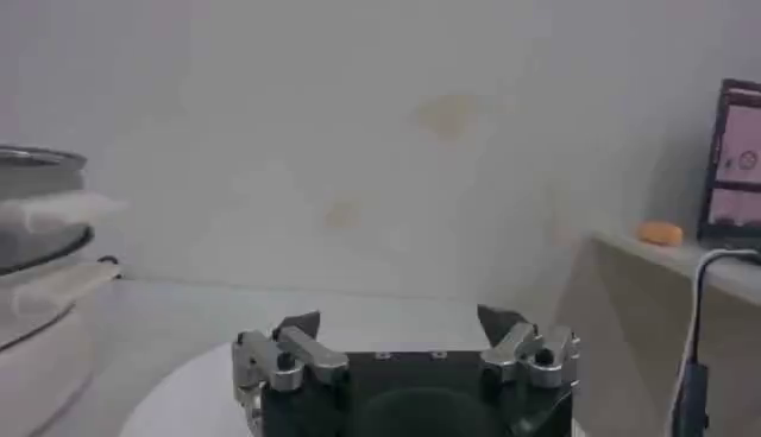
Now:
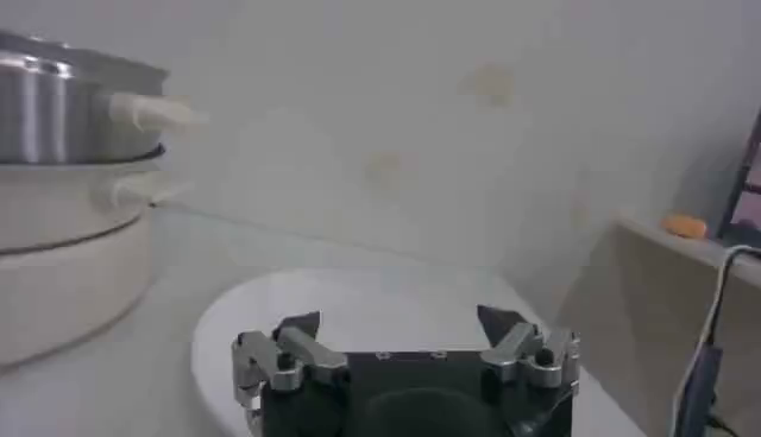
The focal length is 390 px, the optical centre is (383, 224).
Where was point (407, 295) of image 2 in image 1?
[374, 345]
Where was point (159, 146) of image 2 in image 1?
[85, 234]
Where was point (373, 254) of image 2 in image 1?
[345, 300]
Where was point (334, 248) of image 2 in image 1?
[304, 300]
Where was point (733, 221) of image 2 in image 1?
[709, 221]
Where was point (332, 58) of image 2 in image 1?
[278, 111]
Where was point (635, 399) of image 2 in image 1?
[644, 416]
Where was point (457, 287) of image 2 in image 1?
[431, 327]
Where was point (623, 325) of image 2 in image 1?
[618, 340]
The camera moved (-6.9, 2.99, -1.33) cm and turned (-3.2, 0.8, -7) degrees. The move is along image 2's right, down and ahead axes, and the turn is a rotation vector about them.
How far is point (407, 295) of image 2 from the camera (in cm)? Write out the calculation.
Same point in image 1: (374, 345)
Lens distortion: small
Corrected for the turn = (374, 345) rotated by (3.2, -0.8, 7) degrees = (356, 319)
Shift in x = 356 - 407 = -51 px
Pixels from centre = 356 - 383 = -27 px
Depth = (focal length * move right - pixels from centre * move ahead) / shift = (390 * (-6.9) - (-27) * (-1.33)) / (-51) = (-2691 - 35.91) / (-51) = -2726.91 / (-51) = 53.5 cm
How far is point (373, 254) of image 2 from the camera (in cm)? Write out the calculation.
Same point in image 1: (345, 300)
Lens distortion: small
Corrected for the turn = (345, 300) rotated by (3.2, -0.8, 7) degrees = (332, 272)
Shift in x = 332 - 373 = -41 px
Pixels from centre = 332 - 383 = -51 px
Depth = (focal length * move right - pixels from centre * move ahead) / shift = (390 * (-6.9) - (-51) * (-1.33)) / (-41) = (-2691 - 67.83) / (-41) = -2758.83 / (-41) = 67.3 cm
